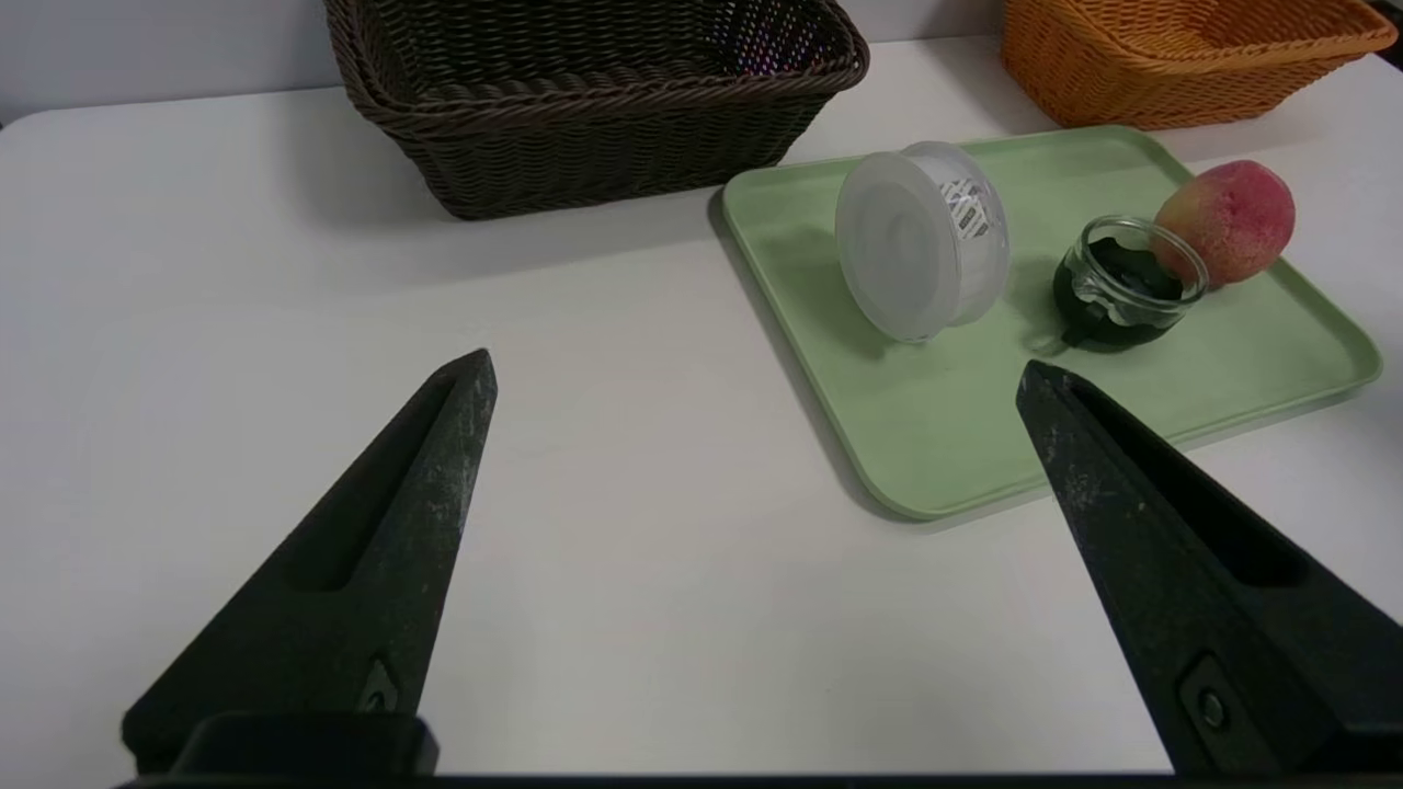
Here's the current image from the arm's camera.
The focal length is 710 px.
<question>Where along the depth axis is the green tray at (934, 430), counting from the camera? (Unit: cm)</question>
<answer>38.8 cm</answer>
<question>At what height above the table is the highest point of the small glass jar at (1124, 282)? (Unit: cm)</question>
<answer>5.3 cm</answer>
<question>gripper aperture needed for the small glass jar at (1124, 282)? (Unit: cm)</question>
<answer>7.2 cm</answer>
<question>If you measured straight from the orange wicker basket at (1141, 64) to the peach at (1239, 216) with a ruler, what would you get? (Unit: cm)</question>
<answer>13.4 cm</answer>
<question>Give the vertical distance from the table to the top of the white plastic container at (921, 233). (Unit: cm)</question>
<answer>10.2 cm</answer>
